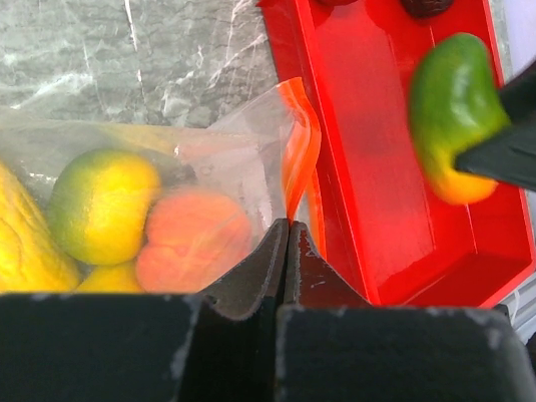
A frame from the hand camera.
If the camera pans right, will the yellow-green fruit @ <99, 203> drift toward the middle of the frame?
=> no
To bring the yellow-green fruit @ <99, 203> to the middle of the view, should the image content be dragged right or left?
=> right
